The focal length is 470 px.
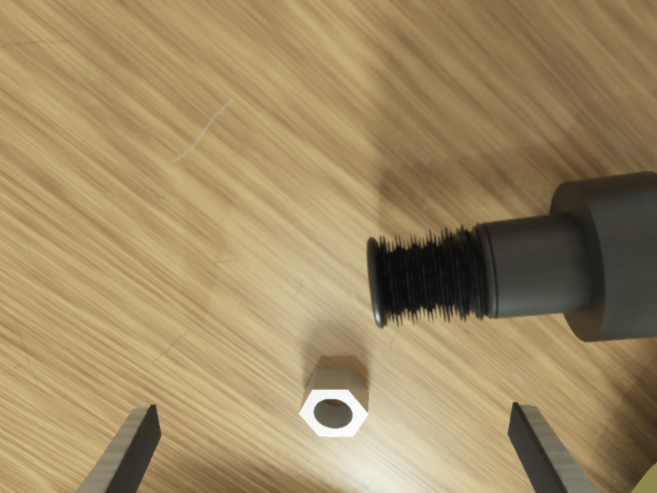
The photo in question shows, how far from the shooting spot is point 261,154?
0.11m

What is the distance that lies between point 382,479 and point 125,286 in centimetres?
9.5

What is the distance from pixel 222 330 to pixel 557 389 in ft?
0.29

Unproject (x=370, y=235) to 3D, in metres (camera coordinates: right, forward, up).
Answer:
(0.010, 0.112, 0.003)

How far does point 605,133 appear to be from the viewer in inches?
3.82

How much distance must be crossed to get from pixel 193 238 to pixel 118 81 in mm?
39

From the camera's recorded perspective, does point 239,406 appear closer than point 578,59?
No

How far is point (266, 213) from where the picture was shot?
0.369ft

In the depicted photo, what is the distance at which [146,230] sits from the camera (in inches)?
4.65

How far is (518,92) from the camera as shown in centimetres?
9.6

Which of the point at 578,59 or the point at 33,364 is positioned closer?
the point at 578,59

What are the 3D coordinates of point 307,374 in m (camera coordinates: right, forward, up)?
(-0.006, 0.131, -0.036)

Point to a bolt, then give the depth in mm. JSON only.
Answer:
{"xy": [551, 263], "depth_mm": 84}

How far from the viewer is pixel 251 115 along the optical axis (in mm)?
103

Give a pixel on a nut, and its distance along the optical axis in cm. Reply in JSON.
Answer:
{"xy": [335, 415], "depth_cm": 13.2}

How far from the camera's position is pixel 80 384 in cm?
14.3

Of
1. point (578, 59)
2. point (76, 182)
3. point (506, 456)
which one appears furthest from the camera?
point (506, 456)

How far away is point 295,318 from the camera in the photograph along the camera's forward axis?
124 mm

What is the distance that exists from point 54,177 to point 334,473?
115 millimetres
